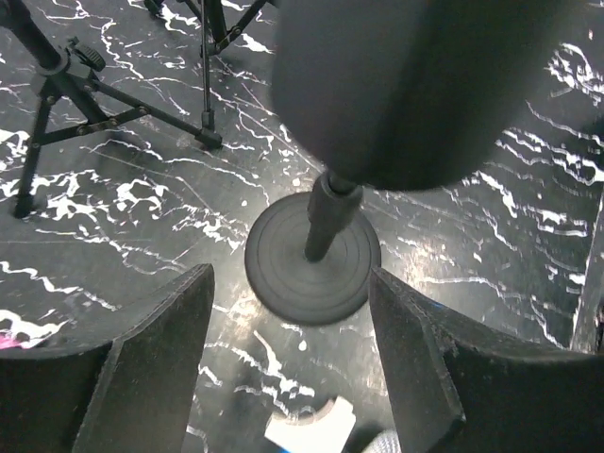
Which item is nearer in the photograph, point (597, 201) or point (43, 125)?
point (43, 125)

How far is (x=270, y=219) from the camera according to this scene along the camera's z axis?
31.2 centimetres

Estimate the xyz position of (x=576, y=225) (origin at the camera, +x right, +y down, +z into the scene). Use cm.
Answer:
(24.8, -0.4, 32.3)

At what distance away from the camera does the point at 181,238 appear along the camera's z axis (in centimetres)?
30.6

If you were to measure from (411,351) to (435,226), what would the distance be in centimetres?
24.4

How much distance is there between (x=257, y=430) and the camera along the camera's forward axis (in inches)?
10.47

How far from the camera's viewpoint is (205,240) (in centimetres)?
30.6

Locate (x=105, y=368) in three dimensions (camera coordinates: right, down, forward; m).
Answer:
(-0.034, 0.025, 0.066)

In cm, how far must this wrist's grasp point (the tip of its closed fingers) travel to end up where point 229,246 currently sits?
16.4

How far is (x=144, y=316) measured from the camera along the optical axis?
0.295ft

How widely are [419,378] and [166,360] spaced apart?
0.06 m

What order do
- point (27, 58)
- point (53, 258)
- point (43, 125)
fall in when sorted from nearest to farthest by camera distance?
1. point (43, 125)
2. point (53, 258)
3. point (27, 58)

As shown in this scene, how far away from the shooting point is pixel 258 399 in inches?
10.70

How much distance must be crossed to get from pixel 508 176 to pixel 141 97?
347mm

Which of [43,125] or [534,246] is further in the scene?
[534,246]

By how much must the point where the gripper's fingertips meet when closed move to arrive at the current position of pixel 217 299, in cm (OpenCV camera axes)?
(-5.9, 3.7, 14.3)

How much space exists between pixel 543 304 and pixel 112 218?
1.195ft

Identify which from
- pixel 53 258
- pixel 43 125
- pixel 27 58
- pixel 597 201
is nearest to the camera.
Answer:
pixel 43 125

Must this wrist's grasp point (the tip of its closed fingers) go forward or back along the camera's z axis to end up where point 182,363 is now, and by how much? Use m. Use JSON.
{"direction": "back", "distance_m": 0.040}

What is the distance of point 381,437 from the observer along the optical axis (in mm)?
261

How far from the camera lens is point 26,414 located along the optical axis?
0.05 metres

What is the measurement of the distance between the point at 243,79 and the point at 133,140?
4.63 inches

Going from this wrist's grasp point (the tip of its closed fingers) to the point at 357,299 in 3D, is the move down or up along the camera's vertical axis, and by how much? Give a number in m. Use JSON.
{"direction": "down", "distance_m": 0.038}

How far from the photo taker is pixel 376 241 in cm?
31.0

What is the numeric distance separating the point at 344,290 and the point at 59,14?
39.1 cm

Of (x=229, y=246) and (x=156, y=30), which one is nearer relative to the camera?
(x=229, y=246)

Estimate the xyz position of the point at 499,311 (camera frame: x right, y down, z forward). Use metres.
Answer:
(0.166, 0.067, 0.297)
